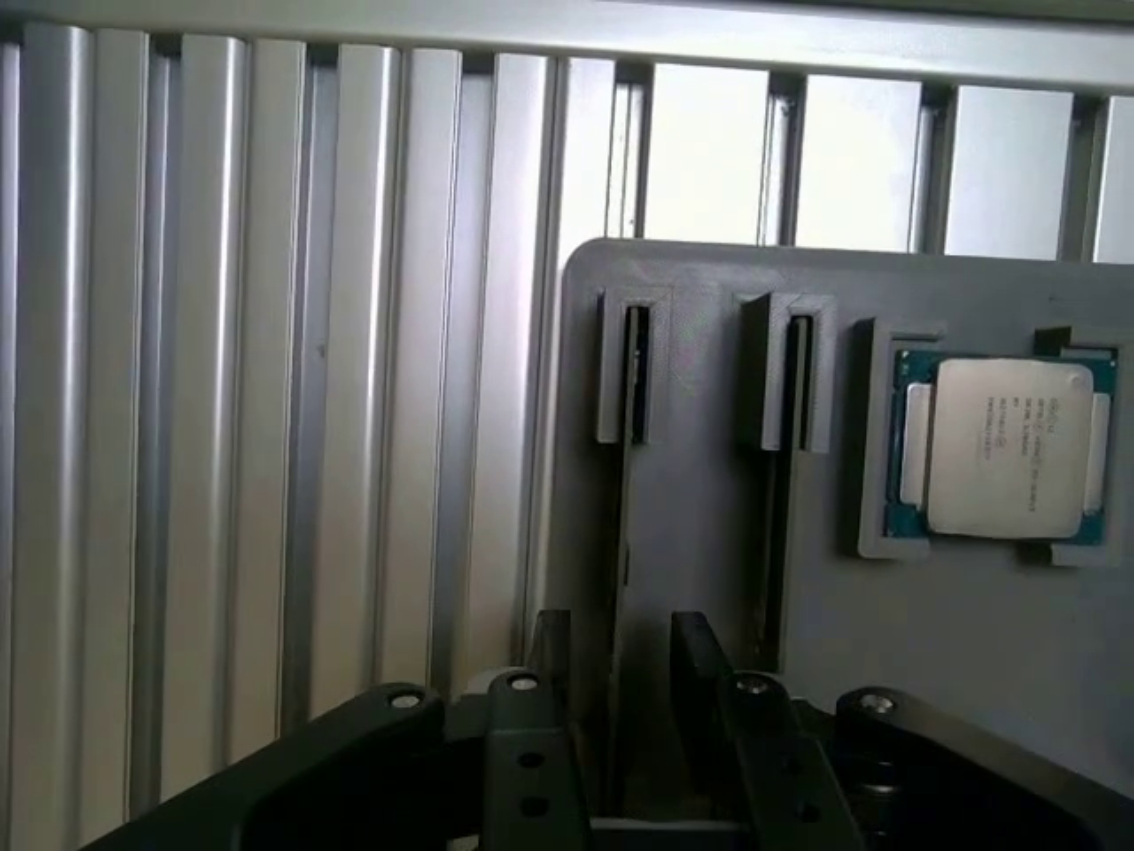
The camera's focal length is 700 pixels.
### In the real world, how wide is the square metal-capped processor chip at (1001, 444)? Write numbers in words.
thirty-nine millimetres

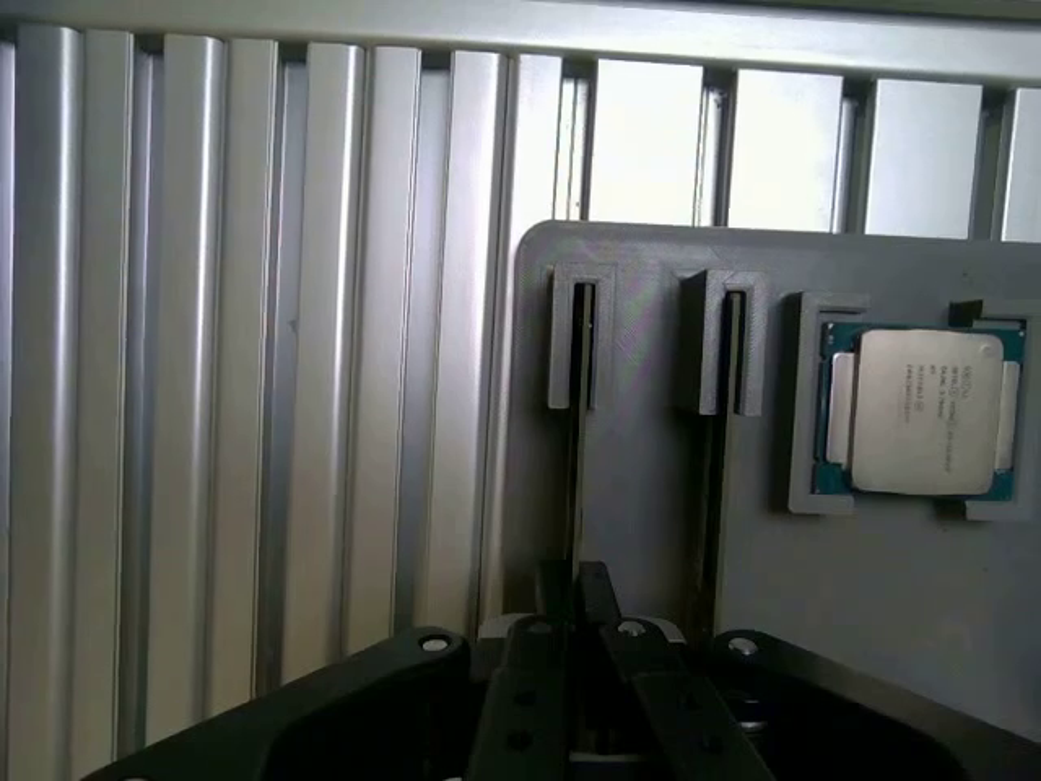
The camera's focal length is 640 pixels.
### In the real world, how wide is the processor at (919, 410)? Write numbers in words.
fifty-one millimetres

